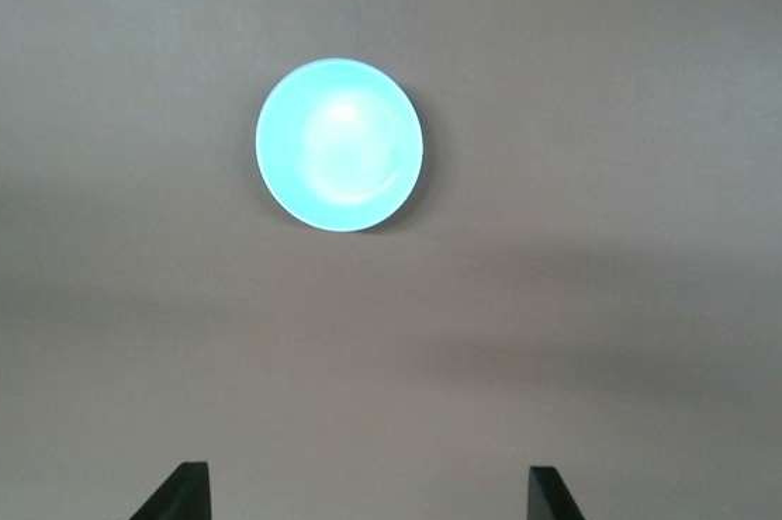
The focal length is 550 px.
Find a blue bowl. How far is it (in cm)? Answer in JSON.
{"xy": [339, 131], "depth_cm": 42.3}
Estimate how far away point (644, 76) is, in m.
0.414
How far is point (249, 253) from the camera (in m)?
0.461
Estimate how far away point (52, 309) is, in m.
0.480
